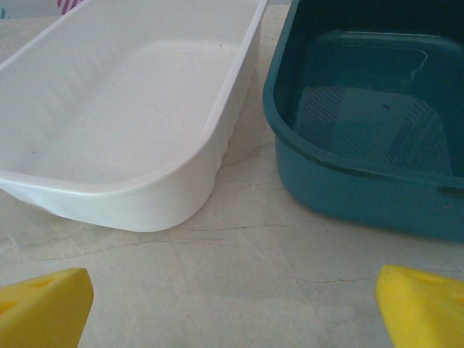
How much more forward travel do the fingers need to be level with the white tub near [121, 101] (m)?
About 0.193 meters
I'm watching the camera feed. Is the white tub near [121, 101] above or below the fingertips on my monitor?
Above
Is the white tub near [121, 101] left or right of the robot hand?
Left
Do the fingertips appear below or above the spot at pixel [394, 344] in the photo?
Above
